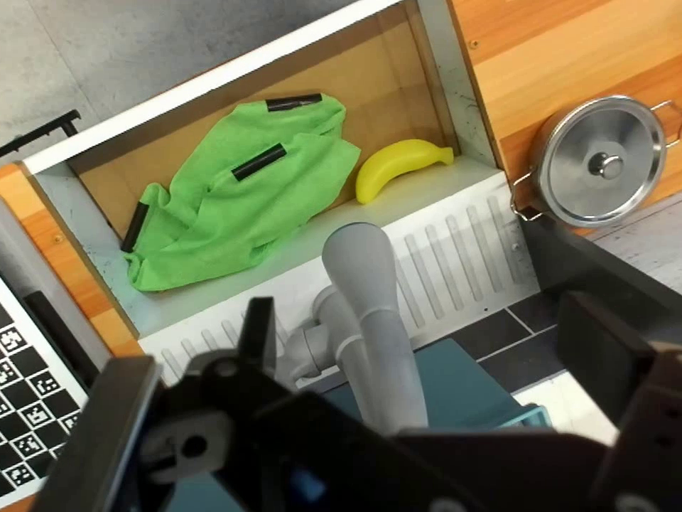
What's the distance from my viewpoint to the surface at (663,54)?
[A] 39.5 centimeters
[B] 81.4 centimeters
A
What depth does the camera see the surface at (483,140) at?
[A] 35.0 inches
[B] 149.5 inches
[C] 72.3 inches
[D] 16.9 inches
D
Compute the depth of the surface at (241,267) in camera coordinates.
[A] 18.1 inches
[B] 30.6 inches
A
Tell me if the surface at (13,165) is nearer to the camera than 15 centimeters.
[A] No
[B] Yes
A
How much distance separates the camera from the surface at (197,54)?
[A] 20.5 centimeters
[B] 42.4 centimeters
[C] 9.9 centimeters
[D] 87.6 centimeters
D
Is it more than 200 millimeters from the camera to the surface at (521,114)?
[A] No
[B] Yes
B
